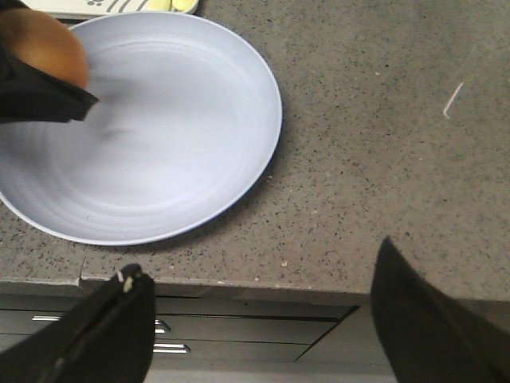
**Which way is the plate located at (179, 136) from the gripper, left or right?**
Left.

